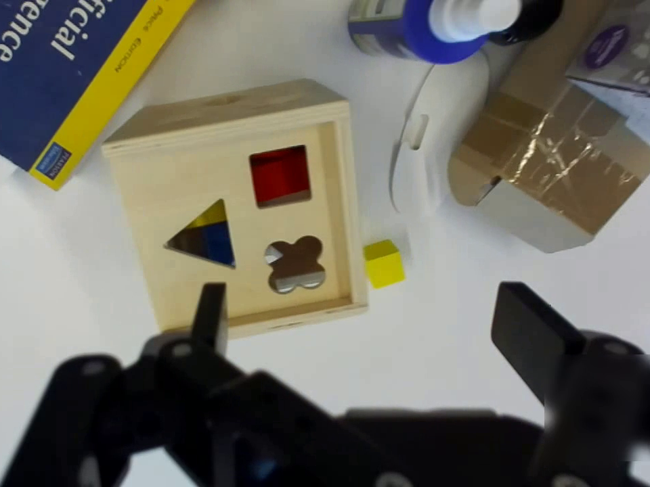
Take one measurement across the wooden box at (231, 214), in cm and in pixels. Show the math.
Physical size ≈ 14.4 cm
Opposite edges: (133, 232), (355, 193)
Size in pixels = √((355 − 133)² + (232 − 193)²) = 225 px
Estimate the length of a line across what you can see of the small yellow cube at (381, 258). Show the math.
Physical size ≈ 4.1 cm
Opposite edges: (377, 243), (389, 284)
Size in pixels = √((389 − 377)² + (284 − 243)²) = 43 px
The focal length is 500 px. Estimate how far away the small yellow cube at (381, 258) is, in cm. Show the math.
Depth = focal length × physical size ÷ size in pixels = 500 × 4.1 ÷ 43 = 47.7 cm
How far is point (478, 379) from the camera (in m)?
0.56
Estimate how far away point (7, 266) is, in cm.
44.6
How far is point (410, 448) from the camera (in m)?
0.09
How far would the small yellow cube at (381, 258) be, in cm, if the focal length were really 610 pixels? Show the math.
Depth = focal length × physical size ÷ size in pixels = 610 × 4.1 ÷ 43 = 58.2 cm
